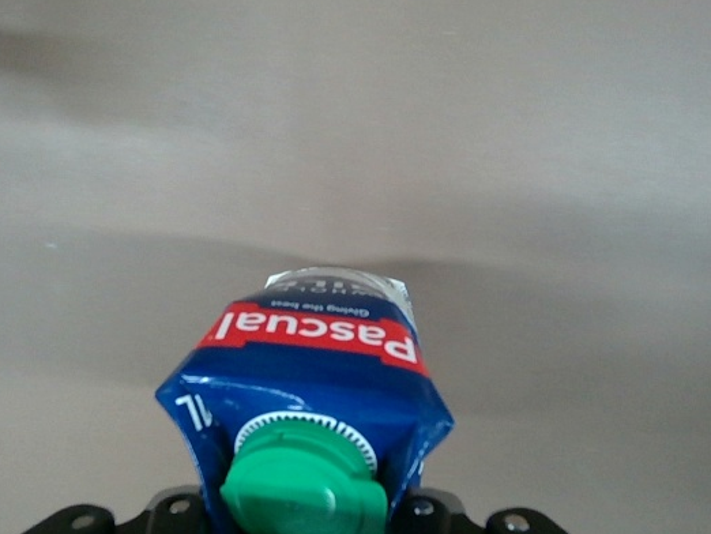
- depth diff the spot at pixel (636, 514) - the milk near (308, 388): 0.270 metres.
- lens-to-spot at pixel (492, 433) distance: 0.365 metres.
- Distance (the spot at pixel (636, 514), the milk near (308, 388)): 0.379 metres.
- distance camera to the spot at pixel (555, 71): 0.319 metres.
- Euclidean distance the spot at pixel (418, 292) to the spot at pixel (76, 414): 0.248 metres.
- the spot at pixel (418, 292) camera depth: 0.343 metres.
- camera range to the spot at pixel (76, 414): 0.354 metres.
